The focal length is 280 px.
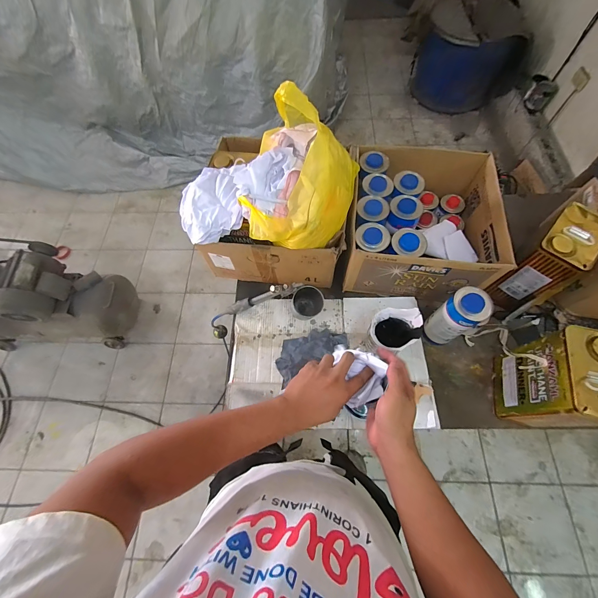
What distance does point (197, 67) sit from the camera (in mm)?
1540

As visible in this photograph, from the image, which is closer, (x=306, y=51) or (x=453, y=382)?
(x=453, y=382)

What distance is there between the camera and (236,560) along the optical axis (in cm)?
25.2

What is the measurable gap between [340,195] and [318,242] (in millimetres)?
118

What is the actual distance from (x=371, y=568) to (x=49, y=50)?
2.436 meters

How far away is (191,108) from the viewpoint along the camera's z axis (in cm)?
172.3

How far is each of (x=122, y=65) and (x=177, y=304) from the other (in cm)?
131.3

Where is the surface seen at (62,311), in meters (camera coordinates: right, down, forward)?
(-0.951, 0.048, 1.137)

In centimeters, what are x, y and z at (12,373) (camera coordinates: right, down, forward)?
(-141.8, 36.7, 140.0)

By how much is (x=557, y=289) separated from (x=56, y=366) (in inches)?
77.21

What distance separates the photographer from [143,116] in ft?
5.785

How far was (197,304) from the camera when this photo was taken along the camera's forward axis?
1.581 metres

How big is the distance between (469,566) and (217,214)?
701 millimetres

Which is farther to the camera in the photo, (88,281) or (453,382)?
(88,281)

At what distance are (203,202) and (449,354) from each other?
75.1cm

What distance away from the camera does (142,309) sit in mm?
1542

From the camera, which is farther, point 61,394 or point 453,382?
point 61,394

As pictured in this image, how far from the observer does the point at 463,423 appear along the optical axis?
0.704 m

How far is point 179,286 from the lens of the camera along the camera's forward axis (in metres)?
1.632

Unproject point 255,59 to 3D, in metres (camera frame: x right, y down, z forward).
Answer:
(-0.231, -1.276, 1.508)

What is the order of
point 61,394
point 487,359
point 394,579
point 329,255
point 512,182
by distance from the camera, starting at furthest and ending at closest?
point 512,182
point 61,394
point 487,359
point 329,255
point 394,579

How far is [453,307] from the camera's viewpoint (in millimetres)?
640

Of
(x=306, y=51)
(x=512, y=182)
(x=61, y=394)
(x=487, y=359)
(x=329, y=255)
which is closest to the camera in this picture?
(x=329, y=255)
